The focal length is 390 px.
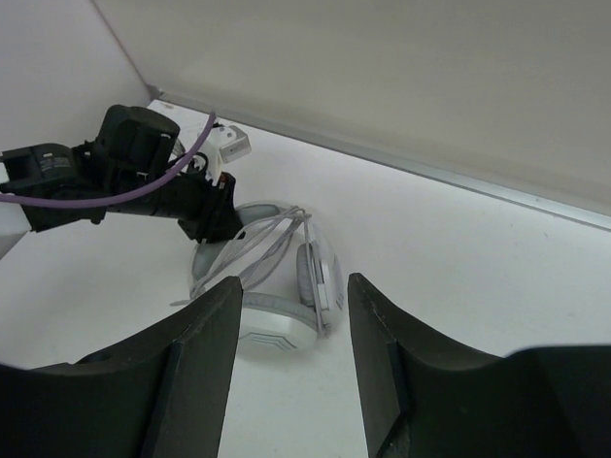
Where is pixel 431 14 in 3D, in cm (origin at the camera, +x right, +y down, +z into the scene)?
(14.8, -25.3, 44.8)

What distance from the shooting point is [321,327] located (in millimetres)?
486

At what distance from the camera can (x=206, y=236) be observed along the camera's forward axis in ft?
1.656

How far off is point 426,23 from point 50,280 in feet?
2.388

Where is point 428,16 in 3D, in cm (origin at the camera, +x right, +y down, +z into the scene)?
(14.6, -25.2, 45.2)

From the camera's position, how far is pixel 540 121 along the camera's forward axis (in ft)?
1.596

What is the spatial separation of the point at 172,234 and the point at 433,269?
0.440 meters

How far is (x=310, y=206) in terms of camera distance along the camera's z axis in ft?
2.113

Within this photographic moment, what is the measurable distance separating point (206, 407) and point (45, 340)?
2.198 feet

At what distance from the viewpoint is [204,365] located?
0.096 meters

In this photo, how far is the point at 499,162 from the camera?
0.578 m

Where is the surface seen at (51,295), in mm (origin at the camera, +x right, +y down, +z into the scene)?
(-442, 116, 664)

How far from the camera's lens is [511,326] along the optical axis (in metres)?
0.477

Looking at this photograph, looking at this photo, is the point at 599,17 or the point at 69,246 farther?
the point at 69,246

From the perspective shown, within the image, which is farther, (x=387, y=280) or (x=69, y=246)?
(x=69, y=246)

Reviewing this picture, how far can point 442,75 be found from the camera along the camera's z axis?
0.507 m

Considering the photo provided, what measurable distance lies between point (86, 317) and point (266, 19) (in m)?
0.556

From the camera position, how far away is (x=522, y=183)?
0.581m

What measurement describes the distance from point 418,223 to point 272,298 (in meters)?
0.257

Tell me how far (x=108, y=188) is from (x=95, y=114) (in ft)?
2.000

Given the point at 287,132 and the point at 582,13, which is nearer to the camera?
the point at 582,13

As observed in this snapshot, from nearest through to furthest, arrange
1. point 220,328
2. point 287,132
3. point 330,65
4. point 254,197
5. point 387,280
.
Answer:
point 220,328 < point 387,280 < point 330,65 < point 254,197 < point 287,132

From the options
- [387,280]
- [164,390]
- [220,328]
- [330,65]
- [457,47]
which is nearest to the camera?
[164,390]
